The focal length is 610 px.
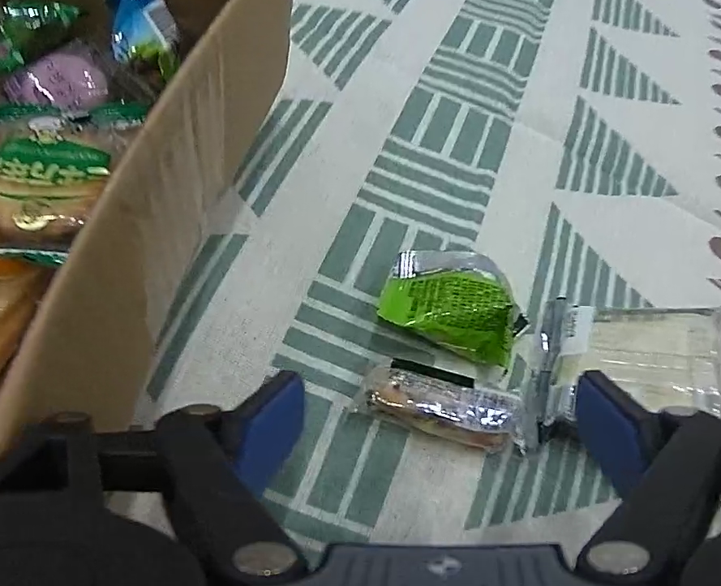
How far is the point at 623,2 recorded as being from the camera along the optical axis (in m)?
0.368

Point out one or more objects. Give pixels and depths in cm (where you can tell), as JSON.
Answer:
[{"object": "clear pale-cracker pack", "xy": [658, 345]}, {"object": "green packet", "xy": [452, 305], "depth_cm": 20.1}, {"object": "clear-wrapped snack bar", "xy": [439, 408]}]

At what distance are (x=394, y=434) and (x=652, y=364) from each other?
0.094 meters

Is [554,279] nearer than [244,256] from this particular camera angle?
No

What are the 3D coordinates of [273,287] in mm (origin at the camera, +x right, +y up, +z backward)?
(-32, 2, -222)

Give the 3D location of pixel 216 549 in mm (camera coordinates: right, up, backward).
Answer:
(-18, -30, -66)

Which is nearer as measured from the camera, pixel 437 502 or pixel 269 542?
pixel 269 542

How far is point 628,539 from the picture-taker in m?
0.063

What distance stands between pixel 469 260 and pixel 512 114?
11.6cm

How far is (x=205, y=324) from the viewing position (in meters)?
0.210

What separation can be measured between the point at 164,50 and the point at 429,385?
15.1 centimetres

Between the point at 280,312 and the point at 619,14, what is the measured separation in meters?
0.320

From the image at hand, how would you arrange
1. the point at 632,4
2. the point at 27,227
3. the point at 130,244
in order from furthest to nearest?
the point at 632,4
the point at 27,227
the point at 130,244

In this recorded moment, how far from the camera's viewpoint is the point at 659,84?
1.086 ft

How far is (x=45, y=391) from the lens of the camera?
0.104 m

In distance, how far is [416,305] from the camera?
203mm

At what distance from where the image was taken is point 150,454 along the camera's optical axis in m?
0.091

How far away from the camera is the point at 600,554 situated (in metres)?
0.060
